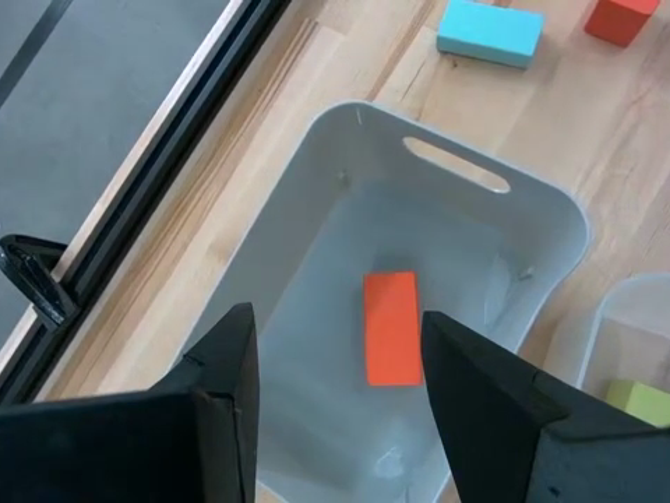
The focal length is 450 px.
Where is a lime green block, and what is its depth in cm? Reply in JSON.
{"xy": [658, 407], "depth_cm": 21.8}
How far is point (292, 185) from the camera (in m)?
0.236
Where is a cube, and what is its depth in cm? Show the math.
Position in the image: (487, 32)
Endpoints: (440, 24), (538, 42)
Size in pixels = √((538 − 440)² + (42 − 24)²) = 100 px
True size ≈ 6.1 cm
Depth = focal length × true size ÷ size in pixels = 450 × 6.1 ÷ 100 = 27.4 cm
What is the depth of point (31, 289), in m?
0.294
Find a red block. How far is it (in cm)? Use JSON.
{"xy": [621, 20], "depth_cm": 26.3}
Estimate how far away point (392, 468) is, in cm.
26.1
